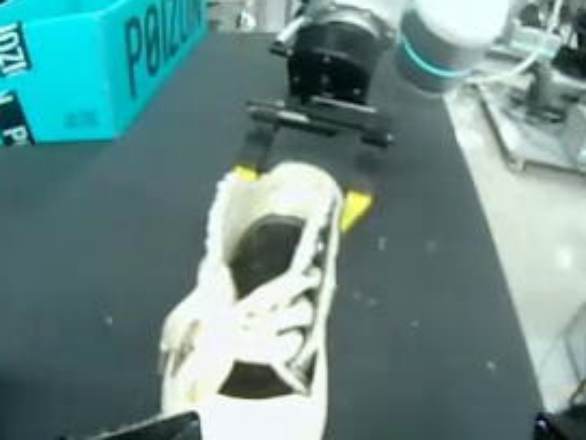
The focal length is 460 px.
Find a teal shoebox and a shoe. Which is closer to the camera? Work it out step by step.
Teal shoebox: pixel (67, 57), depth ≈ 37.2 cm
Shoe: pixel (246, 367), depth ≈ 22.9 cm
Comparison: 22.9 < 37.2
Closer to the camera: shoe
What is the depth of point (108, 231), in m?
0.357
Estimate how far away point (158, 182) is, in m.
0.414
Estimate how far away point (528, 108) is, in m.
2.391
